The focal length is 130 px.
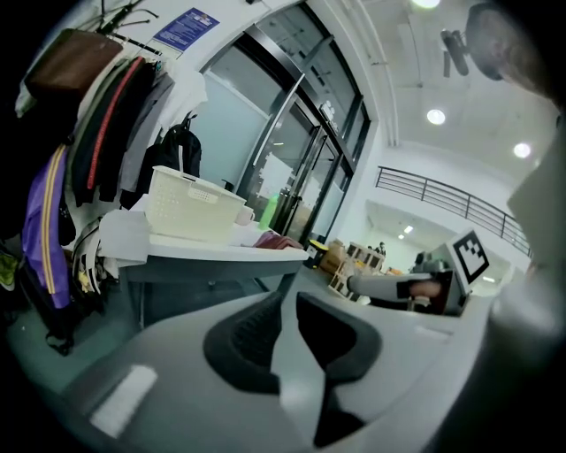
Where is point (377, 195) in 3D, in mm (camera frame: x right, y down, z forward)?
(2999, -997, 3880)

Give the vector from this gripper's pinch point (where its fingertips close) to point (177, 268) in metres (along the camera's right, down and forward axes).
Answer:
(-0.268, 0.048, 0.148)

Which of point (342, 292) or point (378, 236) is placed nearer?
point (342, 292)

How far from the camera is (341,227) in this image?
3.25m

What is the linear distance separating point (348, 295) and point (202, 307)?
2.19 metres

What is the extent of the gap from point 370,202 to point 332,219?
1.88 metres

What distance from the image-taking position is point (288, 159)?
1780 millimetres

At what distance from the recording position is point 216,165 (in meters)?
1.21

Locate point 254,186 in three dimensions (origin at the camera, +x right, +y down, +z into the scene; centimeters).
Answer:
(-39.6, -48.7, 157.1)

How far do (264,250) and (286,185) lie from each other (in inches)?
63.63

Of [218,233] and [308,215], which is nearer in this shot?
[218,233]

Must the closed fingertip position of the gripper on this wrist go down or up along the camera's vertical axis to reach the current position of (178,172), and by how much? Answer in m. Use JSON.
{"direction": "up", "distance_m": 0.284}

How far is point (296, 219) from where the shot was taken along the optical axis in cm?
238.8

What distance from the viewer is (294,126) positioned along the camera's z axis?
5.323ft

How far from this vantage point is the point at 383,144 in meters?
3.69

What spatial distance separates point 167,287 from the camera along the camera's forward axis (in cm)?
45.3

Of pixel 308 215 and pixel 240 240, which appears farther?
pixel 308 215

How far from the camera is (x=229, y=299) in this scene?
0.59 m

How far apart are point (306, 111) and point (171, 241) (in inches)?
88.93

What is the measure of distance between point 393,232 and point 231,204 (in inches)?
245.50

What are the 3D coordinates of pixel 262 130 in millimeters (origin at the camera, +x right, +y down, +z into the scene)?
(-289, -1133, 1371)

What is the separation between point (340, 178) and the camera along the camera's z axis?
122.44 inches

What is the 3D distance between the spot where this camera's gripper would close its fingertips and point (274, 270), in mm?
431

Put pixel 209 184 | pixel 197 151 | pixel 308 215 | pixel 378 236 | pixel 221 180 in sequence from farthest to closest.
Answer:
pixel 378 236, pixel 308 215, pixel 221 180, pixel 197 151, pixel 209 184

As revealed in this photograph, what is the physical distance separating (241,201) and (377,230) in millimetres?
6067

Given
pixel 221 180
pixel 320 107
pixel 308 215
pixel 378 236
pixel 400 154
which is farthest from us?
pixel 378 236

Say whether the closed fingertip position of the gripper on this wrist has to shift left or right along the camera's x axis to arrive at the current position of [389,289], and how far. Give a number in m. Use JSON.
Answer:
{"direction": "right", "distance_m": 0.107}
